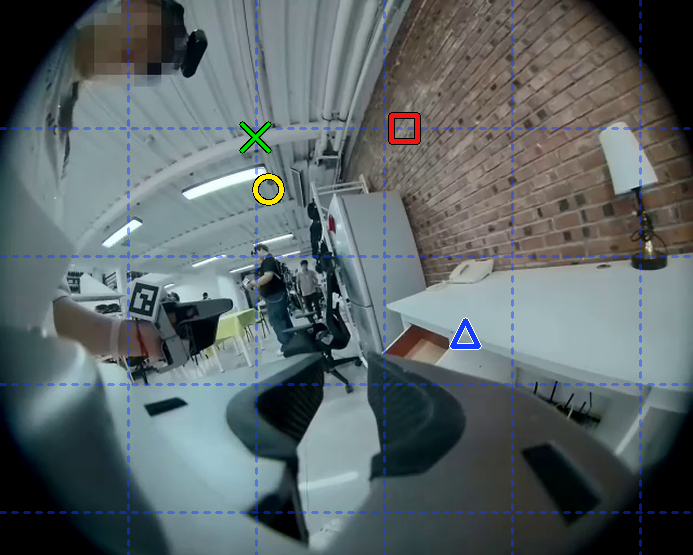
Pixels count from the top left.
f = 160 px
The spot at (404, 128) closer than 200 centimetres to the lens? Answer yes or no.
yes
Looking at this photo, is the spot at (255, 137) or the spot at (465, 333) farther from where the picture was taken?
the spot at (255, 137)
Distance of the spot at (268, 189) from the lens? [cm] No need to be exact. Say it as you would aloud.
two hundred seventy-three centimetres
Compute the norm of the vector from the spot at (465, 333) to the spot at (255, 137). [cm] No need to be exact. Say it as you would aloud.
two hundred forty-eight centimetres
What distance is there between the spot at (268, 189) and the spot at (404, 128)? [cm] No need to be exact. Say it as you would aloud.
two hundred sixty-seven centimetres
